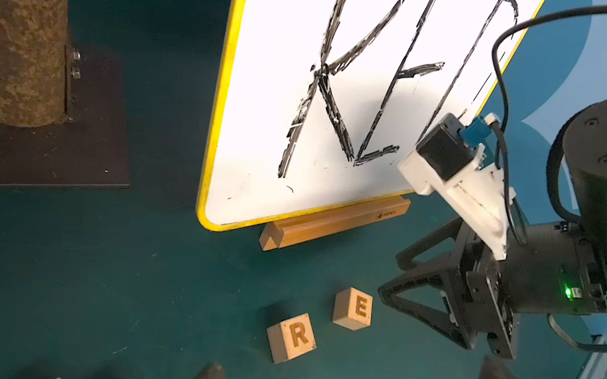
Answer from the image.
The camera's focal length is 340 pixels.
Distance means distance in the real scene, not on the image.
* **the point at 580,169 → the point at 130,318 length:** 31.0 centimetres
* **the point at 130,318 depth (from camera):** 28.5 centimetres
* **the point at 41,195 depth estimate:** 29.0 centimetres
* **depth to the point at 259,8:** 19.3 centimetres
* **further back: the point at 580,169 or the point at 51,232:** the point at 51,232
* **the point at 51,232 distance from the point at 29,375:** 8.9 centimetres
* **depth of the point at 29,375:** 24.9 centimetres
